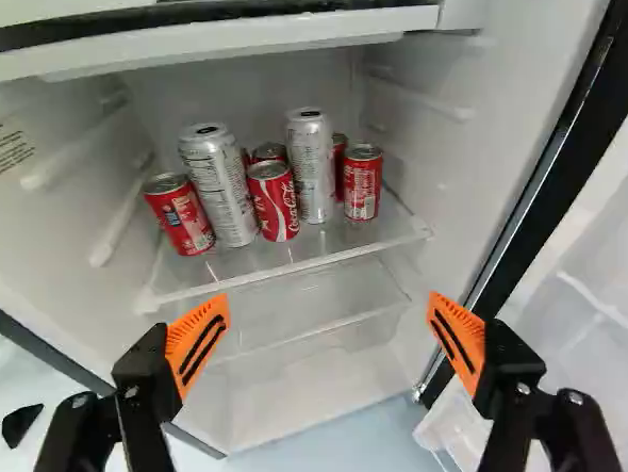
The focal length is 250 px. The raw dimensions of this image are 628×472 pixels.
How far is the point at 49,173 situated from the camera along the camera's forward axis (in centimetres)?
22.7

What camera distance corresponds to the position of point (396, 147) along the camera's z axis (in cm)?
41.2

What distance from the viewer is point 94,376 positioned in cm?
24.2

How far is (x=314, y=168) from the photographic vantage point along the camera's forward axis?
0.348 m

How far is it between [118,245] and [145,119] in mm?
247

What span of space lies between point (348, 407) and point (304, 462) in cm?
12.6

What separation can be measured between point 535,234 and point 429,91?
0.682ft

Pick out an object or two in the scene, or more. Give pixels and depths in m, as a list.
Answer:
- shelf (297, 264): 0.338 m
- cans (276, 204): 0.335 m

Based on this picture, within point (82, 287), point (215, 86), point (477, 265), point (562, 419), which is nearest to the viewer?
point (562, 419)

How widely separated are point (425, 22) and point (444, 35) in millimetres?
75

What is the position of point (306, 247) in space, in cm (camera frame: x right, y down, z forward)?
(-1.1, 1.7, 36.4)

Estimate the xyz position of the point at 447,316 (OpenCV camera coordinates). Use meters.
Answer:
(0.080, 0.048, 0.145)

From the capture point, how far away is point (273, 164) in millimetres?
346

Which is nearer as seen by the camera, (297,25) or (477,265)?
(297,25)

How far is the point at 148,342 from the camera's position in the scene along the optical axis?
4.90 inches

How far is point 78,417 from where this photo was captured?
9.6 cm

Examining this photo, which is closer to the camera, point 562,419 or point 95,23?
point 562,419

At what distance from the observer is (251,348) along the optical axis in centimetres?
41.8
